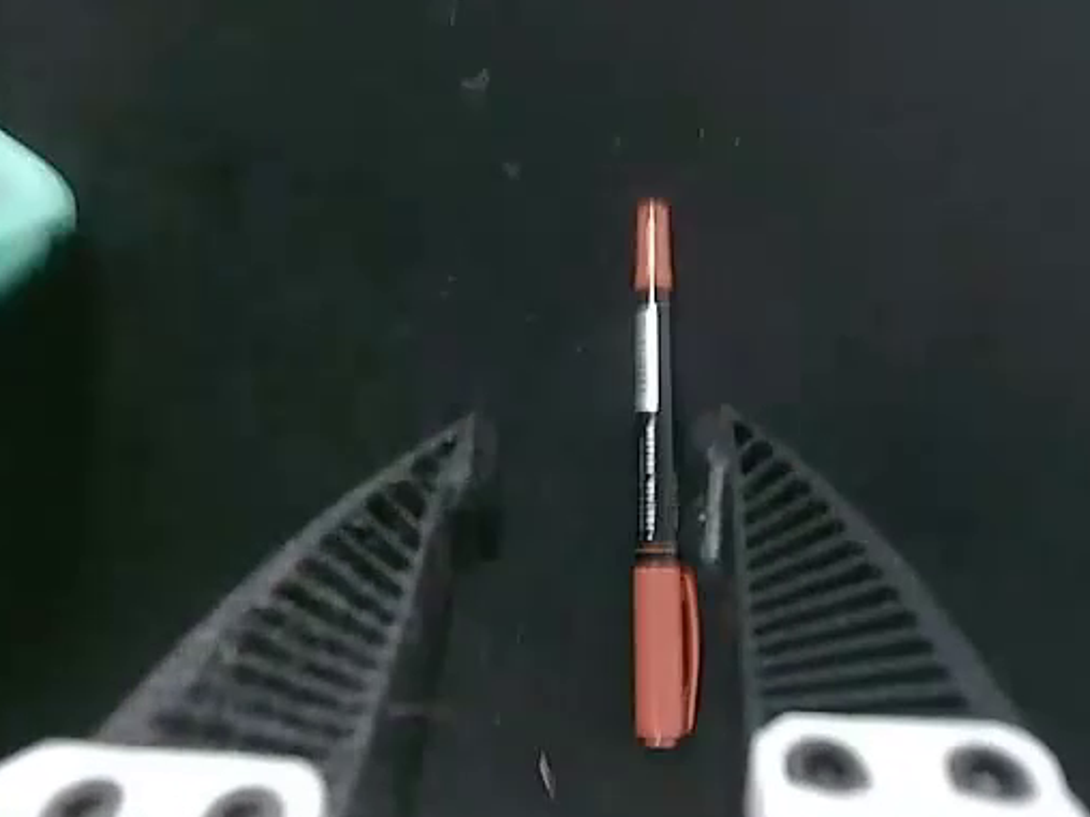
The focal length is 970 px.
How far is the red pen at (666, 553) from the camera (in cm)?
26.2
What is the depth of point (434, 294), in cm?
26.3
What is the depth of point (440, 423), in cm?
25.1
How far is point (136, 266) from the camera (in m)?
0.25
